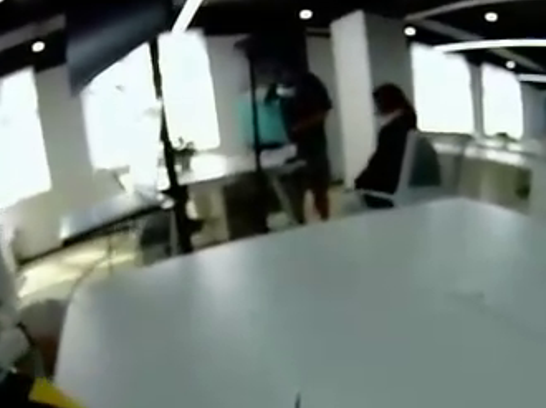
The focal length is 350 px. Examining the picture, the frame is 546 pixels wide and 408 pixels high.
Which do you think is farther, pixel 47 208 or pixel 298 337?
pixel 47 208

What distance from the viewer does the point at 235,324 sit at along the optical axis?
453 millimetres

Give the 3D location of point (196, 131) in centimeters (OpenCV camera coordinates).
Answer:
(-92.0, -91.2, 415.8)

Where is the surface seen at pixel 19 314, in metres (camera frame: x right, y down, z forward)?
(-0.820, 0.289, 0.870)

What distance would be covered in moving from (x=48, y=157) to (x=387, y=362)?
14.257 ft

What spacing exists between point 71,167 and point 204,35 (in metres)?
2.21

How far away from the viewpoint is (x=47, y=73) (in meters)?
3.39

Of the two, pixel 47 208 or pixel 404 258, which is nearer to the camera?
pixel 404 258

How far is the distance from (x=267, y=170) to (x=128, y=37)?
5.174ft

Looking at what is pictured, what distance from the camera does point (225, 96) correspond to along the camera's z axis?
4211 millimetres

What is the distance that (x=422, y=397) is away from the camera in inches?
10.98

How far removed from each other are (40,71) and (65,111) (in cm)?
66.2

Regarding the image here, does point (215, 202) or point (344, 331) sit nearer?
point (344, 331)

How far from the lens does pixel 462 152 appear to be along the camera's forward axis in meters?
1.64

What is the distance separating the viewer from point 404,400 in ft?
0.91

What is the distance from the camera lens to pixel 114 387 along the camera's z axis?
33.9cm

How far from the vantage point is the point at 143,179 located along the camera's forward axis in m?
0.90

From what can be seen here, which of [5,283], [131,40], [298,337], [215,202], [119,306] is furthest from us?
[215,202]

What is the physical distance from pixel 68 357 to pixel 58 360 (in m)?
0.02

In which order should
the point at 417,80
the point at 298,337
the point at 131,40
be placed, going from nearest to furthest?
1. the point at 298,337
2. the point at 131,40
3. the point at 417,80

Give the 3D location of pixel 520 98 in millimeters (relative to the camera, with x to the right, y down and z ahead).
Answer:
(4262, -2228, 5001)

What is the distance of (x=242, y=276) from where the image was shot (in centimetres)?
60.5

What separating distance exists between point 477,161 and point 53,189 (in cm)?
452.0
